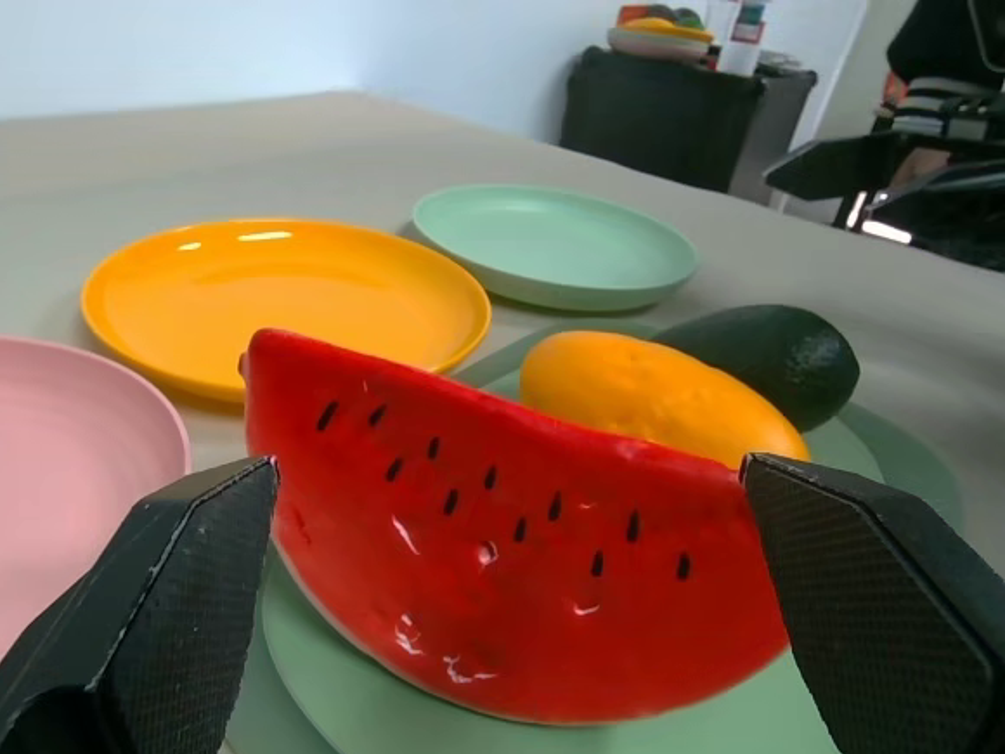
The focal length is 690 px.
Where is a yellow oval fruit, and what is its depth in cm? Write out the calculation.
Pixel: (610, 382)
Opposite edges: (526, 358), (800, 435)
Span in pixels = √((800 − 526)² + (435 − 358)²) = 285 px
Physical span ≈ 9.8 cm
Depth = focal length × physical span / span in pixels = 690 × 9.8 / 285 = 23.7 cm
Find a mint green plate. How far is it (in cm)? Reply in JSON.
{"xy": [579, 250], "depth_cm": 48.2}
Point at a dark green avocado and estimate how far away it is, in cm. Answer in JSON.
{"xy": [784, 351], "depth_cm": 27.6}
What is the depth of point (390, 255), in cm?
40.3
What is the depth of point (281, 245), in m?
0.41
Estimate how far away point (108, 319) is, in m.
0.31
